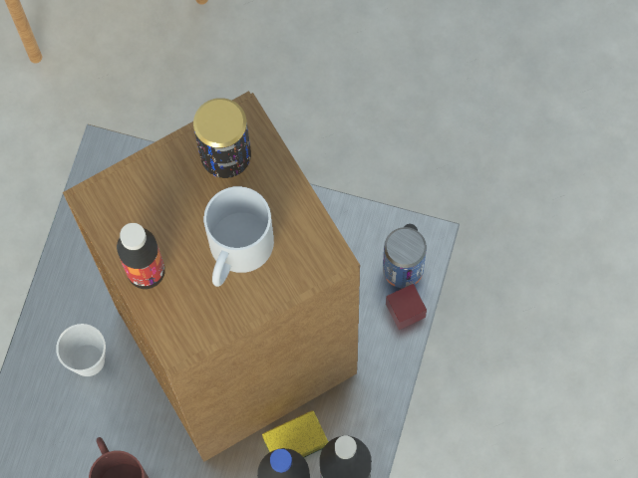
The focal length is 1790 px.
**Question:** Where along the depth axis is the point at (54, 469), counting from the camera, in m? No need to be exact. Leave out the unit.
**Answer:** 2.8

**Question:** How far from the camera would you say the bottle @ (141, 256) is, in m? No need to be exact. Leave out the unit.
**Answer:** 2.2

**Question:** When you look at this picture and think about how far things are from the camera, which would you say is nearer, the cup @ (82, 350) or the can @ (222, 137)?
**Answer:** can

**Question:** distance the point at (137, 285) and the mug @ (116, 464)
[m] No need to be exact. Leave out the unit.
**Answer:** 0.6

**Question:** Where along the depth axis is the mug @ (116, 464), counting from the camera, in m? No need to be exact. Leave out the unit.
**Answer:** 2.8

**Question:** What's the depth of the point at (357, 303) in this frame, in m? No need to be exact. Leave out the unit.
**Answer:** 2.4

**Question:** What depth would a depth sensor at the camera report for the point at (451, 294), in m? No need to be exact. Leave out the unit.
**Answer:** 3.7

